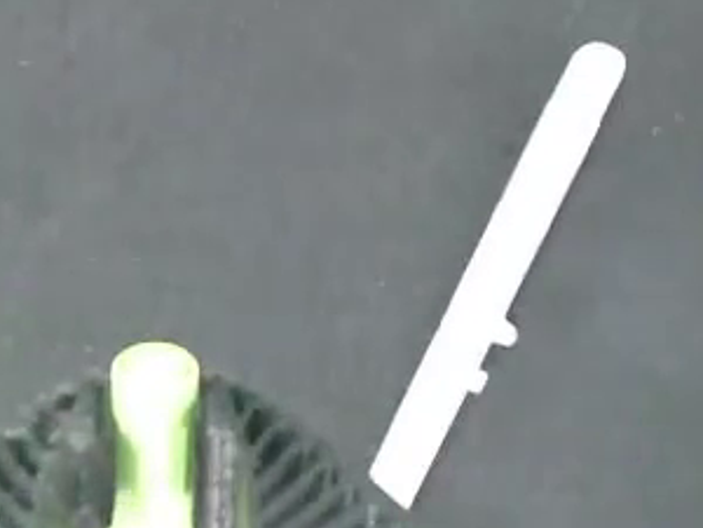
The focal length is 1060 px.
Input: Estimate how far from the lens the black pen at pixel <153, 503> is.
A) 22.3 in B) 5.6 in C) 44.8 in D) 11.2 in
Output: B
Input: Estimate how far from the lens the white pen at pixel <502, 271> is.
A) 6.2 in B) 10.2 in C) 3.7 in D) 16.9 in
Output: B
Input: Estimate how far from the lens the spot at <43, 332> is.
A) 20.8 in B) 9.8 in
Output: B
Input: Estimate how far from the lens the spot at <315, 388> is.
A) 38.0 in B) 10.2 in C) 73.3 in D) 19.7 in
Output: B
Input: Estimate how far from the lens the spot at <41, 242> is.
A) 20.9 in B) 9.7 in C) 45.4 in
Output: B
Input: Estimate how far from the lens the spot at <479, 153> is.
A) 4.8 in B) 14.5 in C) 6.9 in D) 10.0 in
Output: D
Input: Under 5 in from the camera, the spot at <460, 184>?
A) No B) Yes
Output: A
Input: What's the depth to the spot at <598, 3>?
A) 9.9 in B) 3.1 in C) 17.8 in D) 5.5 in
Output: A
